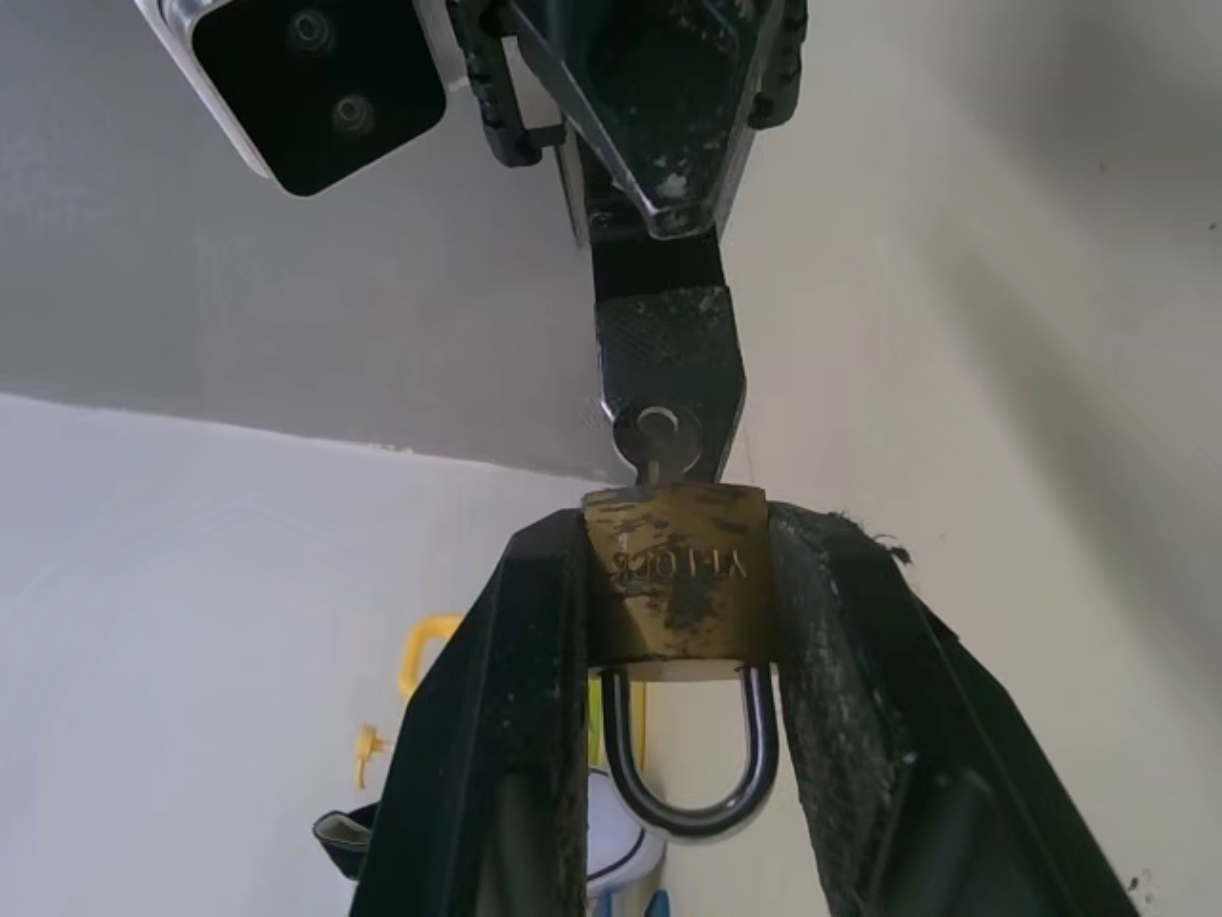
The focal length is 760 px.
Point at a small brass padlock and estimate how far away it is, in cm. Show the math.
Pixel: (684, 602)
Opposite edges: (595, 584), (772, 577)
Apparent span = √((772 - 595)² + (584 - 577)²) = 177 px
Actual span ≈ 2.1 cm
Distance = focal length · actual span / apparent span = 760 · 2.1 / 177 = 9.0 cm
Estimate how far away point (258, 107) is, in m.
0.135
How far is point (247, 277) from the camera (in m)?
0.675
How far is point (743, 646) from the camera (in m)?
0.086
